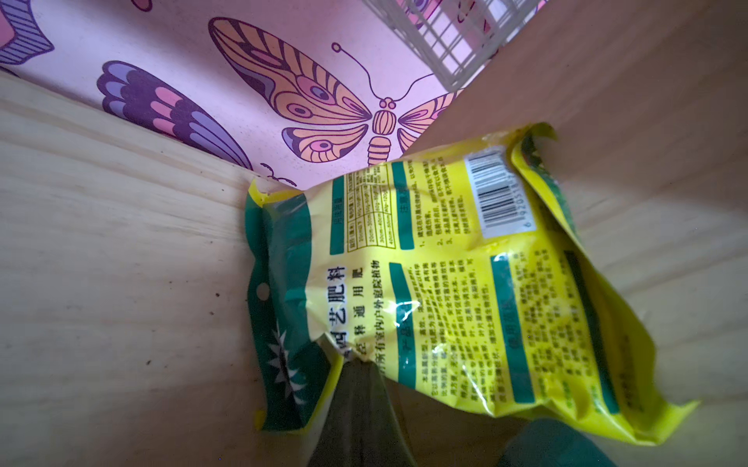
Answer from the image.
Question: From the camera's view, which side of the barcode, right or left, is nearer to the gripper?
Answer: left

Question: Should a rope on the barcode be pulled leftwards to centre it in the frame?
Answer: yes

